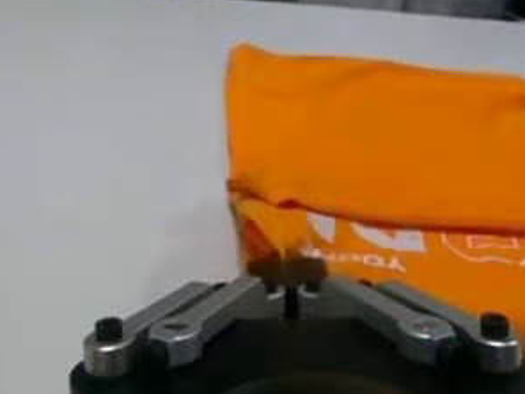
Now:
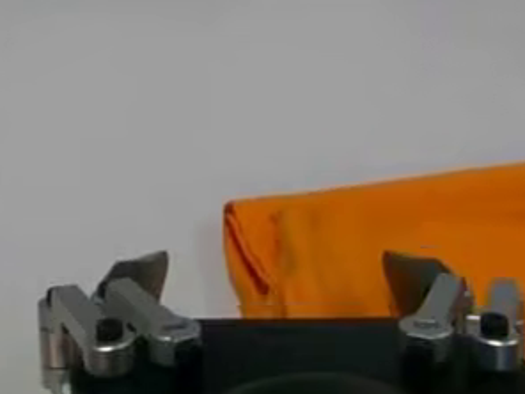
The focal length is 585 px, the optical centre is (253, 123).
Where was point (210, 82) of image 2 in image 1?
[218, 153]
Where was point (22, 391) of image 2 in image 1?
out of view
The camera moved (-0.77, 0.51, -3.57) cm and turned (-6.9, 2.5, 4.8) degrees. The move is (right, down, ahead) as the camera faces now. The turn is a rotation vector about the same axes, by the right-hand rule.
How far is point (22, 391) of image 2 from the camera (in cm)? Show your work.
Match in image 1: out of view, so can't triangulate
Depth by eye ~ 21.6 cm
